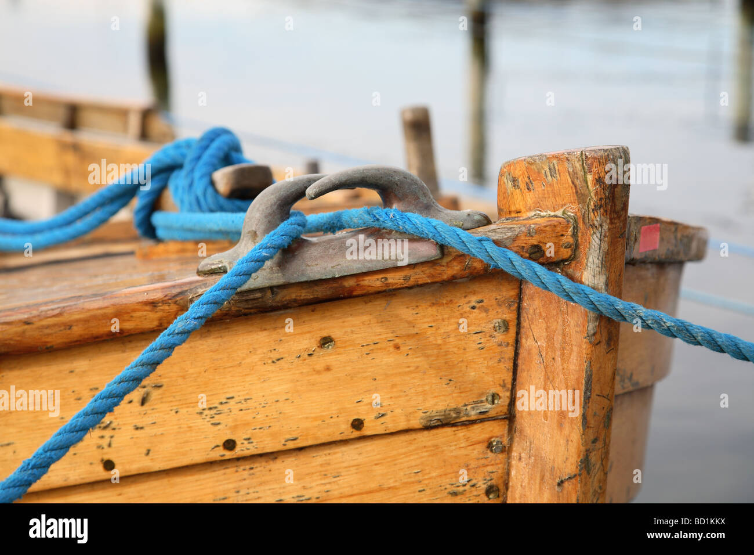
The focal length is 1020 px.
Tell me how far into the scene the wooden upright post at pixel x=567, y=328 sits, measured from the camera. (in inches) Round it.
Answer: about 38 in
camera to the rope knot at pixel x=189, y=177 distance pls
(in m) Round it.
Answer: about 1.23 m
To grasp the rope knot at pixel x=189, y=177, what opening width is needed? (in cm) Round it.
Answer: about 10 cm
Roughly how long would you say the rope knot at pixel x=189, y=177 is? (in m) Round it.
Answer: about 0.16 m
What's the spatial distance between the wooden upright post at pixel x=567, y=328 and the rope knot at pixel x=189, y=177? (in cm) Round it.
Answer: about 51 cm
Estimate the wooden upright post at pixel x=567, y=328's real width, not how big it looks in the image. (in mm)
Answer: about 95 mm
